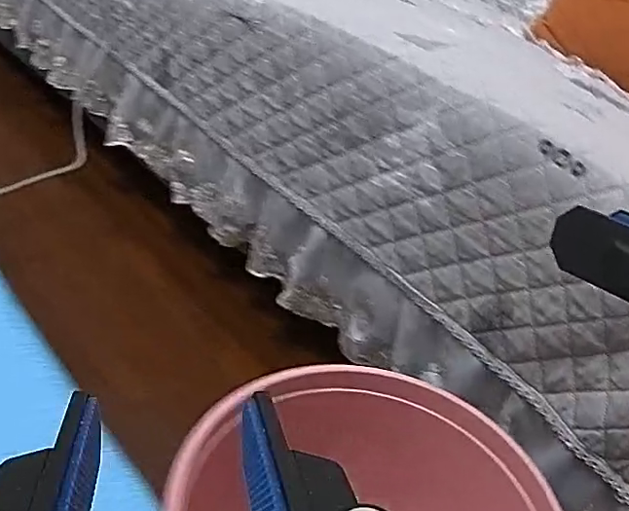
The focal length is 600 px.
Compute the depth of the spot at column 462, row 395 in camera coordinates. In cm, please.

63.1cm from the camera.

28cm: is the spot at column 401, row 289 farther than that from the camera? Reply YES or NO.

YES

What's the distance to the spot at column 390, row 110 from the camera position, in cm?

About 61.6cm from the camera.

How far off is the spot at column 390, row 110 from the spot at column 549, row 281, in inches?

9.3in

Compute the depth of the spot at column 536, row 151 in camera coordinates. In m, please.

Estimated at 0.526m.

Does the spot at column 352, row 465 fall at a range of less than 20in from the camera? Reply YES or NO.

YES

